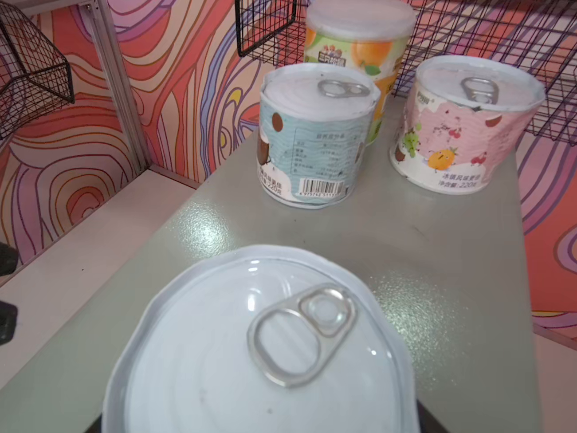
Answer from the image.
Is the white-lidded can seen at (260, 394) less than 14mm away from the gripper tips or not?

No

